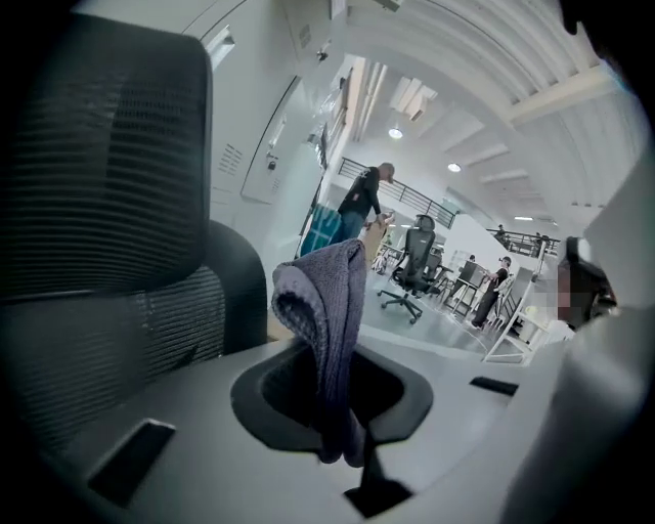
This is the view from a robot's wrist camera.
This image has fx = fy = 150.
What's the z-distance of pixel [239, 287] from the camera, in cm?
Close to 15.7 cm.

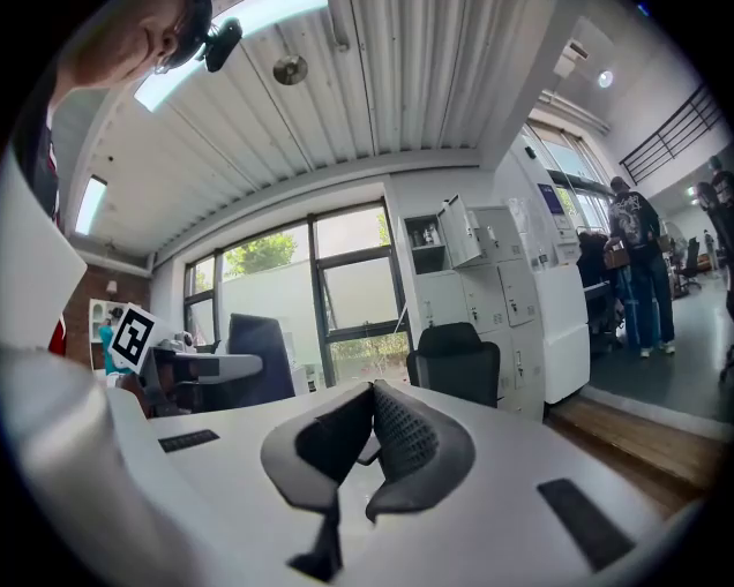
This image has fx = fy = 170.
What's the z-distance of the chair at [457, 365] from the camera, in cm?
Close to 89.8 cm.

